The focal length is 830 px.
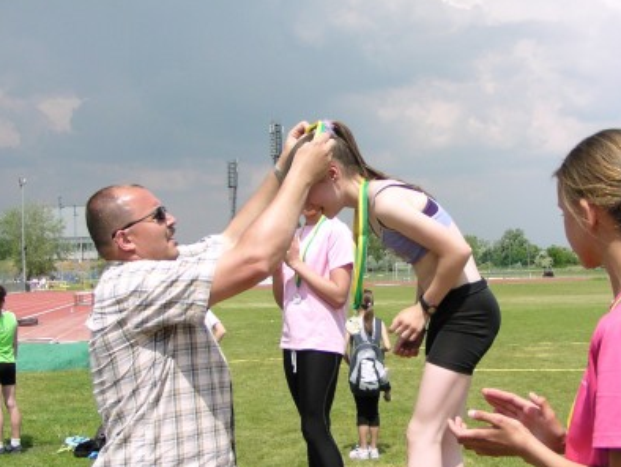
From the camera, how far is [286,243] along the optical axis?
9.06 feet

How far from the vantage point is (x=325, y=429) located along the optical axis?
4719mm

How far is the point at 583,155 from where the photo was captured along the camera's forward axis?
2.30m

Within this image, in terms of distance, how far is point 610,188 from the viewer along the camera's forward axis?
7.26 feet

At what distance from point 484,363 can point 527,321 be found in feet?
41.5

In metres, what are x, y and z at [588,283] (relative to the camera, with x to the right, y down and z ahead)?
(26.26, 4.69, 76.78)

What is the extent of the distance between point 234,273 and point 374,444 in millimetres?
7592

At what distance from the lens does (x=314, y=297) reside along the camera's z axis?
16.1 ft

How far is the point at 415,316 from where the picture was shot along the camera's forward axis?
3701mm

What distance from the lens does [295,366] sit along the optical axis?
16.0 ft

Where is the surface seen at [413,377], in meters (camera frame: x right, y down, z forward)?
(2.07, 2.90, 16.42)

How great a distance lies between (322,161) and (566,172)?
0.89 metres

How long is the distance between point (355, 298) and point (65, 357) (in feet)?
58.4

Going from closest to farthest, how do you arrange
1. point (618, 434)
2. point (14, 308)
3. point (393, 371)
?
point (618, 434) → point (393, 371) → point (14, 308)

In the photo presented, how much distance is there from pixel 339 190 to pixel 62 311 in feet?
136

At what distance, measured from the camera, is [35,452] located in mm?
10724

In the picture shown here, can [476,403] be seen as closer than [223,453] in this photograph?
No

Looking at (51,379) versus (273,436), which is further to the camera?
(51,379)

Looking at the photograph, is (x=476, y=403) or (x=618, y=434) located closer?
(x=618, y=434)

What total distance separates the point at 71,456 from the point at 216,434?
810 cm

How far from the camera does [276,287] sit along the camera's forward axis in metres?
5.27

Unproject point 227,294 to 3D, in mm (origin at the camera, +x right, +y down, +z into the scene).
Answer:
(-278, 205, 2796)

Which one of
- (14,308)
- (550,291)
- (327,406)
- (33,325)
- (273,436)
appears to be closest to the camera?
(327,406)
